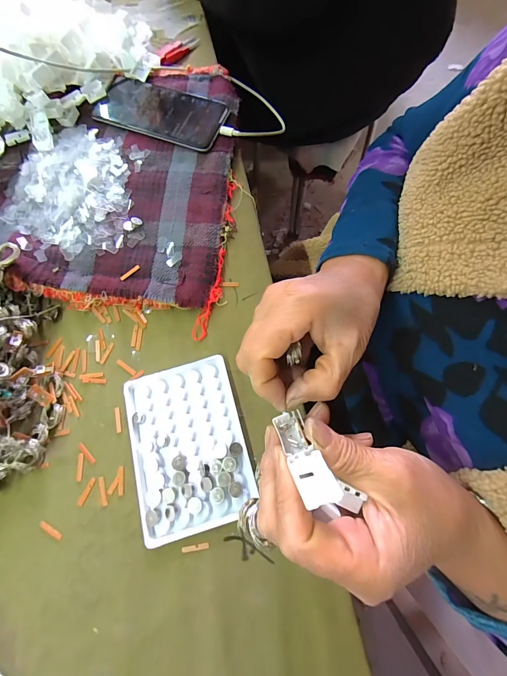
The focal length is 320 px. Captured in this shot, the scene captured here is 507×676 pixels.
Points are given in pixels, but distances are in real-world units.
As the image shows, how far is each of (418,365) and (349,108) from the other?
599 mm

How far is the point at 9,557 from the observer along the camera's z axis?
0.929 ft

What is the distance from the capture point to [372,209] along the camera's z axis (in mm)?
265

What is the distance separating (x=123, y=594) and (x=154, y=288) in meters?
0.245

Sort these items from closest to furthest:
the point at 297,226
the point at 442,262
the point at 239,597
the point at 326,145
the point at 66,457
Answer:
the point at 442,262
the point at 239,597
the point at 66,457
the point at 326,145
the point at 297,226

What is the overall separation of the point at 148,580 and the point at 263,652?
0.316 feet

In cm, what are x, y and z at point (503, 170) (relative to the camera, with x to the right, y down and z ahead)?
(14.9, -10.3, 17.9)

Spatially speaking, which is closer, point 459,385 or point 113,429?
point 459,385

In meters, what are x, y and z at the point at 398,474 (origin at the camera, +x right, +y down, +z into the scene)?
(0.076, 0.068, 0.181)

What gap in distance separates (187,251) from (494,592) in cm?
33.5

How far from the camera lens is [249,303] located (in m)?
0.321

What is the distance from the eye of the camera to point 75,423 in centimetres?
30.3

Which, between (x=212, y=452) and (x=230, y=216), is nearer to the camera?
(x=212, y=452)

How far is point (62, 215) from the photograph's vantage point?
328 mm

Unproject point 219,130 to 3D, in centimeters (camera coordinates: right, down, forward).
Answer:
(-4.1, -25.3, 34.9)

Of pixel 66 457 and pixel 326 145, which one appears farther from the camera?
pixel 326 145

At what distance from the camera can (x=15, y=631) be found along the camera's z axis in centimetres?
27.1

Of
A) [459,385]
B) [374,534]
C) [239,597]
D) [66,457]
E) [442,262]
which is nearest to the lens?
[374,534]

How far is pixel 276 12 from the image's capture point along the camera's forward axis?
42.1cm

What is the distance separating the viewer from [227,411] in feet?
0.971

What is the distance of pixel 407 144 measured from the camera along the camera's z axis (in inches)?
11.16

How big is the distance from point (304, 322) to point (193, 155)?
28.2 centimetres

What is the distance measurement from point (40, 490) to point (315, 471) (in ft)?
0.816
